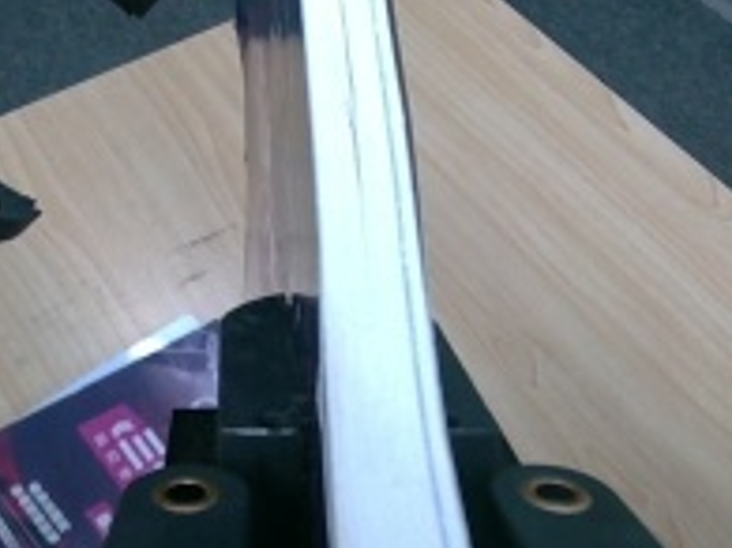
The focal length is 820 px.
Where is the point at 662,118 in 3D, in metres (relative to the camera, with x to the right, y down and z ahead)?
(0.472, -0.250, 1.411)

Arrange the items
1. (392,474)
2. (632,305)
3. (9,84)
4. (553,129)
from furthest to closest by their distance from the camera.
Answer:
1. (9,84)
2. (553,129)
3. (632,305)
4. (392,474)

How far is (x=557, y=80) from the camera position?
554mm

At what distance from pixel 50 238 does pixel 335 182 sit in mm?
400

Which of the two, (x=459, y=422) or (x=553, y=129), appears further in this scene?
(x=553, y=129)

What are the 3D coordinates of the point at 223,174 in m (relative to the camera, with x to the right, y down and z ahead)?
(-0.085, -0.059, 0.478)

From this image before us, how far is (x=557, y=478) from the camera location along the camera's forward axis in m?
0.077

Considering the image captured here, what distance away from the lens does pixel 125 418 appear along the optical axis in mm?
357

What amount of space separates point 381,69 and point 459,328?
1.178 feet

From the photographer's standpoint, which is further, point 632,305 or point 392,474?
point 632,305

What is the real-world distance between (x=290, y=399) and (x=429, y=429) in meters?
0.022

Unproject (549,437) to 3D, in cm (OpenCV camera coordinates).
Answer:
(8.8, 8.0, 41.0)

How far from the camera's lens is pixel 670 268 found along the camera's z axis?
47.8 cm

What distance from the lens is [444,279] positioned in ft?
1.489

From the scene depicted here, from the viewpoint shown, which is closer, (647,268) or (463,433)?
(463,433)

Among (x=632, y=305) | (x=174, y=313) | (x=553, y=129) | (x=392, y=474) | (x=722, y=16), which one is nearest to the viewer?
(x=392, y=474)

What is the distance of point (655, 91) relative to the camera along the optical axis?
1.448 m

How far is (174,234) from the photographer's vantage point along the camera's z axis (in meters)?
0.450

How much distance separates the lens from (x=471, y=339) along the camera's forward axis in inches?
17.13

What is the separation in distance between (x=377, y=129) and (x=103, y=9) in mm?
1507

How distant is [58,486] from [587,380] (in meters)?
0.264

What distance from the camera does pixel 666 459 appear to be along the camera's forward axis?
412 millimetres

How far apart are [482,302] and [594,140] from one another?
14.5 centimetres
